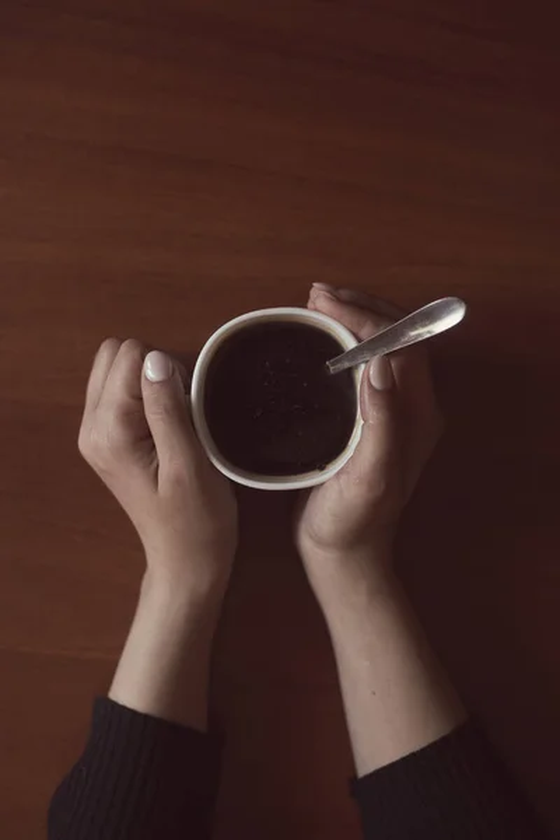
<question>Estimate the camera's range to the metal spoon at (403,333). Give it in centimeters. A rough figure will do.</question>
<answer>Depth: 68 cm.</answer>
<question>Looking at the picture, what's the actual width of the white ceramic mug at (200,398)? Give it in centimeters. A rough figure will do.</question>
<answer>Something like 9 cm.</answer>
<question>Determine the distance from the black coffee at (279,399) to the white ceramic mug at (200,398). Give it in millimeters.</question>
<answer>It comes to 41 mm.</answer>
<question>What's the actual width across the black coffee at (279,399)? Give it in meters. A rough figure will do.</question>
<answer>Somewhere near 0.08 m.</answer>
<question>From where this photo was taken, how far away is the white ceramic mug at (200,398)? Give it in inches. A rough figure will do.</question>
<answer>28 in from the camera.</answer>
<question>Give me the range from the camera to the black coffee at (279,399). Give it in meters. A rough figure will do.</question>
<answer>Approximately 0.73 m.</answer>
